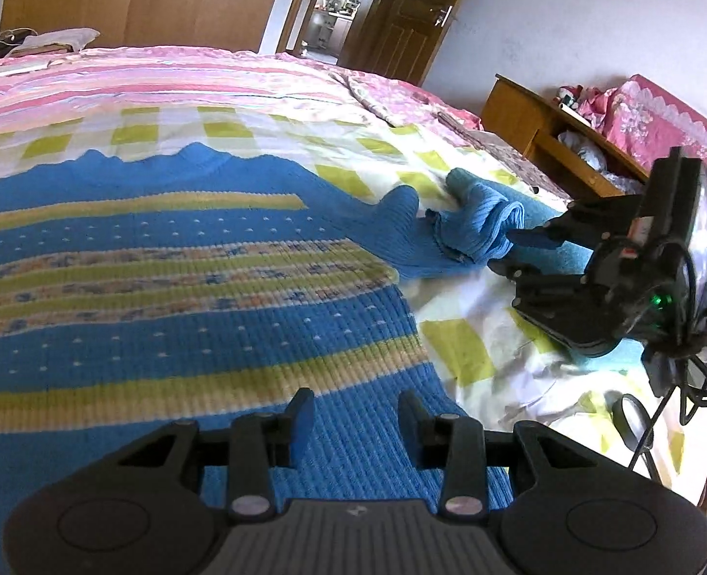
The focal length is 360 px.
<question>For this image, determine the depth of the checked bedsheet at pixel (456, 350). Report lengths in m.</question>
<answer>0.252 meters</answer>
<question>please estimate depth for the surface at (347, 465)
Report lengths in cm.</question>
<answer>15.8 centimeters</answer>
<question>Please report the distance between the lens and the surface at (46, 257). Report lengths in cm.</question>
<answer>16.9 centimeters</answer>
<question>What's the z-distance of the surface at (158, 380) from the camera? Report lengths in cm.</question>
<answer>15.3 centimeters</answer>
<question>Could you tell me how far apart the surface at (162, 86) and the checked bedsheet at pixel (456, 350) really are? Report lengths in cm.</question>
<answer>61.6 centimeters</answer>
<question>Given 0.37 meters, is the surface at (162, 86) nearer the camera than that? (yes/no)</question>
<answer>no</answer>
